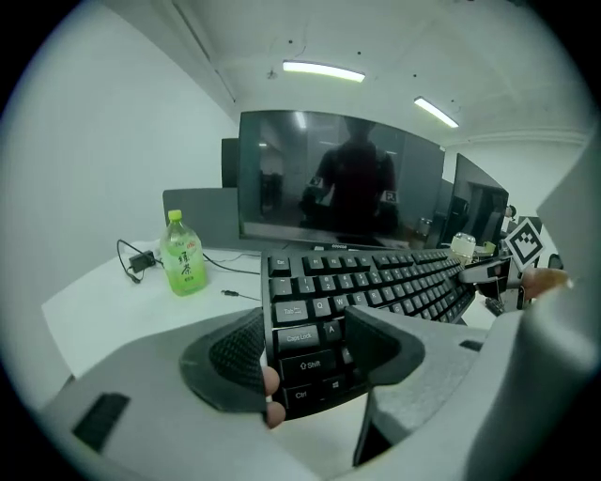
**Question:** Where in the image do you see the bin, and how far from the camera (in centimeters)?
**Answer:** I'd need a view that shows the bin, and this one doesn't.

